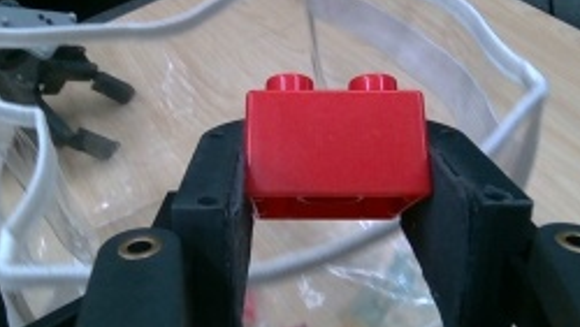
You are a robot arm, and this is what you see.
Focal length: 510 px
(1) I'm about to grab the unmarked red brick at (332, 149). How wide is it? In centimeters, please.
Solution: Maybe 2.4 cm.
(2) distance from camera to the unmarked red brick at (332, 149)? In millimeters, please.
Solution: It's 91 mm away.
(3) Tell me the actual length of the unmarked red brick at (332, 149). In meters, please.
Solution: close to 0.033 m
